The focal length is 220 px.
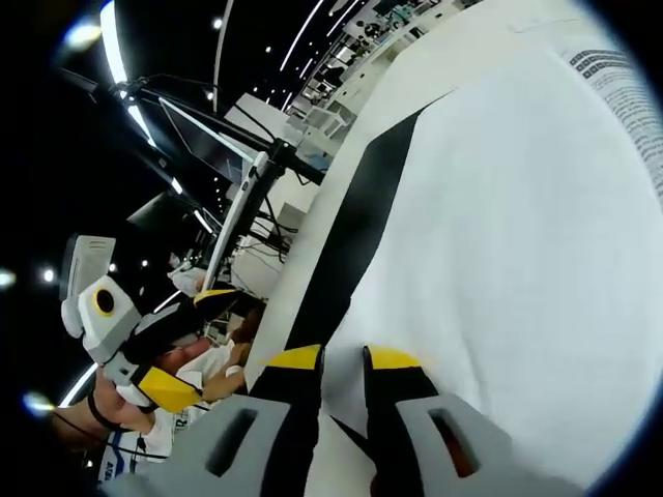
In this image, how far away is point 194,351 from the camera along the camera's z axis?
0.169 meters

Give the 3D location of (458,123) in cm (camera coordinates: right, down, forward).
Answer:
(9.6, -10.5, 13.5)

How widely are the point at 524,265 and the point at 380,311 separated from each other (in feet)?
0.285

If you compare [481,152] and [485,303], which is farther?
[481,152]

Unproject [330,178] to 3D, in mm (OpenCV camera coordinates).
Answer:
(-16, -138, 390)

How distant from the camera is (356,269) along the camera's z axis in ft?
0.584

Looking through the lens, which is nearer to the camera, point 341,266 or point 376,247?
point 376,247

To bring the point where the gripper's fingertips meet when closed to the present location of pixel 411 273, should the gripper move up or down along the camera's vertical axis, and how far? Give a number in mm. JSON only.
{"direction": "up", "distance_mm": 50}

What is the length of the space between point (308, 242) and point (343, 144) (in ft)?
0.874

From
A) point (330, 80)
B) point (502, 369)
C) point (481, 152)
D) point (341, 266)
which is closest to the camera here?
point (502, 369)

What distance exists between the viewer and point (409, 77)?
0.312 m

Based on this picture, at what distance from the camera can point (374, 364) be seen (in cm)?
9.1

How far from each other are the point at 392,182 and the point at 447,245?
4.14 inches

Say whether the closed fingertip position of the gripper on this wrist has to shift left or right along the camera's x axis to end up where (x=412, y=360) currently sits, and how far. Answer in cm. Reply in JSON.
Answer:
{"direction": "right", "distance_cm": 3.0}

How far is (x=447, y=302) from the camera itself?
0.091 m

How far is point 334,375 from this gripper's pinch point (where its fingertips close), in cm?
2.6

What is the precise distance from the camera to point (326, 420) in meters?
0.119

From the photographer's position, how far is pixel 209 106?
278.5cm

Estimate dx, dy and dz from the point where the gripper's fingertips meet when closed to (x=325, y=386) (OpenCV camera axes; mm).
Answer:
(-14, 35, 12)

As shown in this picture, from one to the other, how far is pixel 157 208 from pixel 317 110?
2403 millimetres

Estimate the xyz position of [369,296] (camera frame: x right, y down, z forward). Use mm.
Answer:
(20, 29, 146)

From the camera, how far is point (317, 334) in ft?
0.601

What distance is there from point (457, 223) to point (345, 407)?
12.7 centimetres

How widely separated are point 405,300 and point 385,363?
0.038 metres

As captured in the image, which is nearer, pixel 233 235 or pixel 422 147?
pixel 422 147

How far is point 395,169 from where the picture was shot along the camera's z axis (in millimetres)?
198

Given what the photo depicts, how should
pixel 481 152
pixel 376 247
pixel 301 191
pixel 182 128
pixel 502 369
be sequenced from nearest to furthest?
pixel 502 369, pixel 481 152, pixel 376 247, pixel 182 128, pixel 301 191
